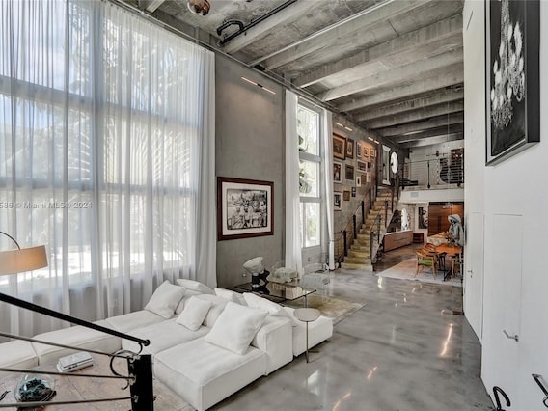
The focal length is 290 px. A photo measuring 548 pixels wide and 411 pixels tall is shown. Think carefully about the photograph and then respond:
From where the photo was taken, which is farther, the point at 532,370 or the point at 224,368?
the point at 224,368

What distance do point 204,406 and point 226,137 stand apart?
4.82 m

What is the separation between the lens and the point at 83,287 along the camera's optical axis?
161 inches

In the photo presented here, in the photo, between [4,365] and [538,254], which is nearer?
[538,254]

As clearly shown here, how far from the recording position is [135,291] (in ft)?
15.2

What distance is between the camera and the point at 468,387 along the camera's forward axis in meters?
3.10

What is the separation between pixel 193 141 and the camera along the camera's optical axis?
211 inches

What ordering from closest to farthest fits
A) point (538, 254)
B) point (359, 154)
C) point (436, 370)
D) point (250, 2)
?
point (538, 254) → point (436, 370) → point (250, 2) → point (359, 154)

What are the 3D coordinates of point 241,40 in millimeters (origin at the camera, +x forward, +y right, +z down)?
(5609, -617, -3173)

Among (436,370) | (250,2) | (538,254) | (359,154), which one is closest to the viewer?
(538,254)

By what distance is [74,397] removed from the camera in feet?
7.66

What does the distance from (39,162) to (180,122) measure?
2.19 metres

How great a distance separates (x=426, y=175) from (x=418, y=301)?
38.7 feet

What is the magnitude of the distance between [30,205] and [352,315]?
5.09 m

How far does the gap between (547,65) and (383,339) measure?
12.6 feet

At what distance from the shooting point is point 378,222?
34.2 feet

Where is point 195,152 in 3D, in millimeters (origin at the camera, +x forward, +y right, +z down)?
(5394, -1446, -968)

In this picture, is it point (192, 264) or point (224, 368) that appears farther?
point (192, 264)

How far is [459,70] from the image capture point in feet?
23.4

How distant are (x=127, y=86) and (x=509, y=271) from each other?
5194 mm

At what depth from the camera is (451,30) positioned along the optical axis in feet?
16.9

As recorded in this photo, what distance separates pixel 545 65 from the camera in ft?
5.21

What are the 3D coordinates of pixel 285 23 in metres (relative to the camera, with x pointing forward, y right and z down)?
(5.25, 0.20, -3.27)
